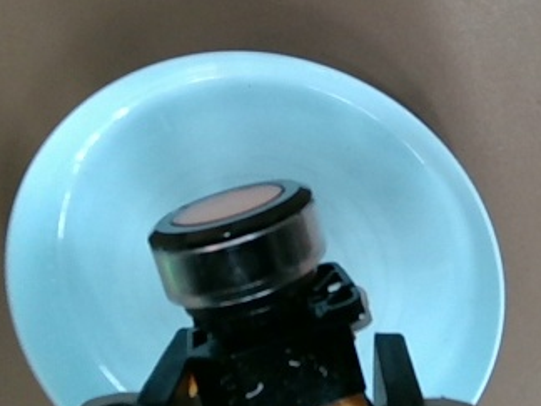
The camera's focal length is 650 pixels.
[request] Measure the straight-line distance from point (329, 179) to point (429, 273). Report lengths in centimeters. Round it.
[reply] Best guess: 5 centimeters.
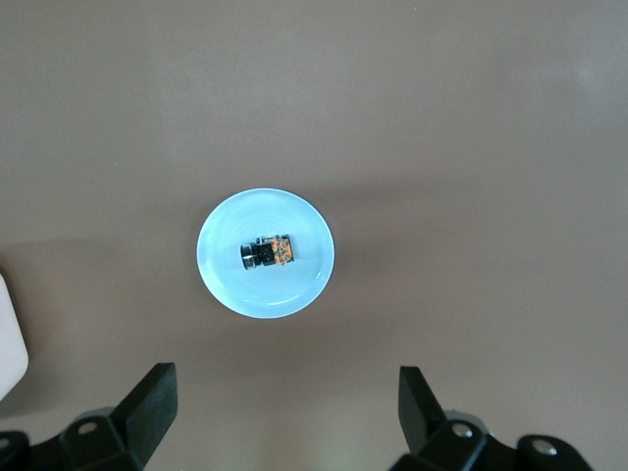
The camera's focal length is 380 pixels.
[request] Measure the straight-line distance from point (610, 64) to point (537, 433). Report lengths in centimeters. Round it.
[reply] Best guess: 59 centimeters.
